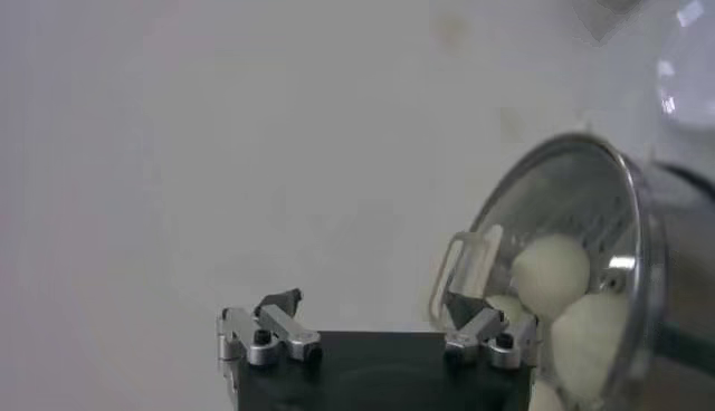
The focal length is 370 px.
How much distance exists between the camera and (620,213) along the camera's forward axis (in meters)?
0.324

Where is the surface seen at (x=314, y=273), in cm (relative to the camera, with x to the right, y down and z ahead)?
(-7.4, 10.9, 60.7)

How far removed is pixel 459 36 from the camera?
728mm

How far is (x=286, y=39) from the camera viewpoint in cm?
69.0

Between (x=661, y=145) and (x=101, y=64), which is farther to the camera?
(x=101, y=64)

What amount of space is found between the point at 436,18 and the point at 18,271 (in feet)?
2.812

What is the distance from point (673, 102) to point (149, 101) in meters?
0.850

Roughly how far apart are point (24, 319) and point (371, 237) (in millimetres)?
558

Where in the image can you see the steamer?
[626,257]

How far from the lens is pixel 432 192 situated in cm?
65.2

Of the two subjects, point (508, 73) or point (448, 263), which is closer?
point (448, 263)

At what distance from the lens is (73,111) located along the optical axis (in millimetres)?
625

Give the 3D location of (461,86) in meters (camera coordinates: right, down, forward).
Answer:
(0.197, -0.231, 0.704)

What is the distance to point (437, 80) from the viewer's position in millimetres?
701

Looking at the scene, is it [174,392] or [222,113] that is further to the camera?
[222,113]

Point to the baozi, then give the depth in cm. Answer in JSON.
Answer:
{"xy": [551, 271], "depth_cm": 36.0}

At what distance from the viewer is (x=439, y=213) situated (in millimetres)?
645

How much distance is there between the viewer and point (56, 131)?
61.7cm

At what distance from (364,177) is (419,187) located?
99 mm
